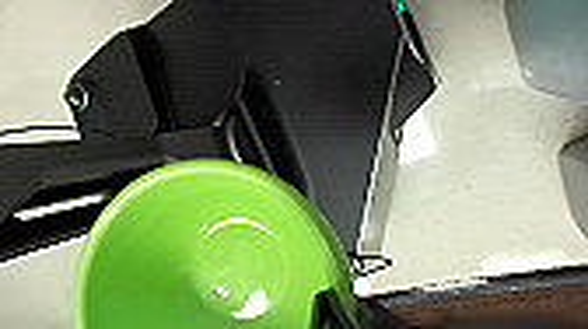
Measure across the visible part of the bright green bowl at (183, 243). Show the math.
Real size ≈ 13.1 cm
Edges: (85, 243), (337, 243)
Apparent size = 337 - 85 = 252 px
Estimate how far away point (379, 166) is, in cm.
41.6
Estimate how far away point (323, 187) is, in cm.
43.7
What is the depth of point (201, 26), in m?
0.537
